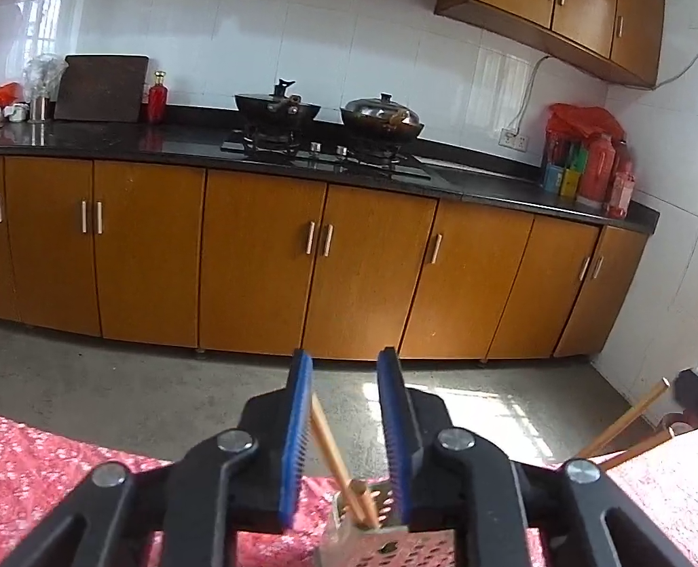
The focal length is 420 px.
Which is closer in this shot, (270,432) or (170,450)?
(270,432)

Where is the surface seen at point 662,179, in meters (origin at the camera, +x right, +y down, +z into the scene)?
(1.490, -0.468, 1.523)

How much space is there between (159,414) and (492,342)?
4.311 feet

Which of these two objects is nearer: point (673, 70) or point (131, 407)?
point (131, 407)

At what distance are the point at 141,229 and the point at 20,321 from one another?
2.332ft

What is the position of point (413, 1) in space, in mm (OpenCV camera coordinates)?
(288, -1236, 1515)

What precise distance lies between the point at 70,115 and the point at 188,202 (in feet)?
2.787

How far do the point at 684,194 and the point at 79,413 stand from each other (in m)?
2.522

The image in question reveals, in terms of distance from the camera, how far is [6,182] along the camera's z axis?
3.366 feet

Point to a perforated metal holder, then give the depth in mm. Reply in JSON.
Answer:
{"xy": [381, 561], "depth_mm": 255}

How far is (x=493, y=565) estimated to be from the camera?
0.044m

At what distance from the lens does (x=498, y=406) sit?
1.542m

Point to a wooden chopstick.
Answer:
(335, 452)

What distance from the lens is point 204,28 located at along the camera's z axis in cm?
142.5

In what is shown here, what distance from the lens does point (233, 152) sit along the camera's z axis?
1240mm

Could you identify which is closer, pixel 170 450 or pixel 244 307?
pixel 170 450

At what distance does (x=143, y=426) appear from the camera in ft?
3.691

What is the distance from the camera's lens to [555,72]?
5.756 feet

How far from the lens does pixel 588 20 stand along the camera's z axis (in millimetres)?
1304
